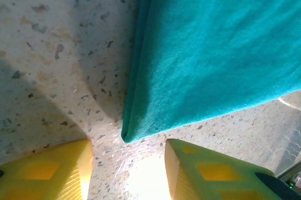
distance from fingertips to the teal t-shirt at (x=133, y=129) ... 10 mm
